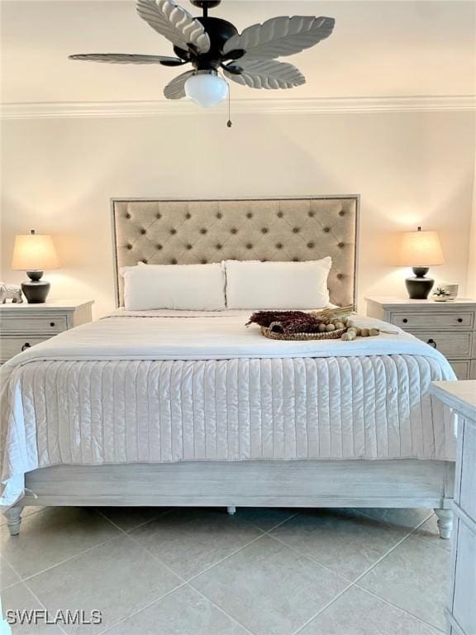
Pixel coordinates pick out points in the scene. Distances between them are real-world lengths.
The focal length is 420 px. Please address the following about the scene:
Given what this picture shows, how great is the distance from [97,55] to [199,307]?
167 cm

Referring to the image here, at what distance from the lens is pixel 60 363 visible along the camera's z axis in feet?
5.59

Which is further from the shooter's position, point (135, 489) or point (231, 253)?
point (231, 253)

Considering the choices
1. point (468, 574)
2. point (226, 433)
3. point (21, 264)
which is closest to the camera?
point (468, 574)

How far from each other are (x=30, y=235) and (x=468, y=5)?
318cm

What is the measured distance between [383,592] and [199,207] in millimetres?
2820

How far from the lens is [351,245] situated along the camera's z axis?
11.3 feet

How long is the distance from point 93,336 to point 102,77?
6.54ft

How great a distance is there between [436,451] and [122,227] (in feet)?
9.16

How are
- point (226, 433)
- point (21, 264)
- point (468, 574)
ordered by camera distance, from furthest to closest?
1. point (21, 264)
2. point (226, 433)
3. point (468, 574)

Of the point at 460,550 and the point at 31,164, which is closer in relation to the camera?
the point at 460,550

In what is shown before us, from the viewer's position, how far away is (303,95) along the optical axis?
129 inches

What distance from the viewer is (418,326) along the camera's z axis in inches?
123

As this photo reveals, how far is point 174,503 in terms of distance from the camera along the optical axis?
172cm

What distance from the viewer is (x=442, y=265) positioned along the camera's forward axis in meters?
3.56

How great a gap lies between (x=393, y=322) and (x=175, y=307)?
1.60 meters

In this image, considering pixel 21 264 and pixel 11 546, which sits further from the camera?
pixel 21 264

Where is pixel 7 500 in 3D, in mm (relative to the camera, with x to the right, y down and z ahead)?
(-885, 704, 1629)

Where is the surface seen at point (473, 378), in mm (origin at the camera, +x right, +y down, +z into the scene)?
(1721, 443, 3090)

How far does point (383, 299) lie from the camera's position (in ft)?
10.8

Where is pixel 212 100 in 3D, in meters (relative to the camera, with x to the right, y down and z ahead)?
(-0.10, -0.88, 1.72)

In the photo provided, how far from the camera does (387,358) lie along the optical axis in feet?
5.50

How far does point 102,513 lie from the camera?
6.30ft
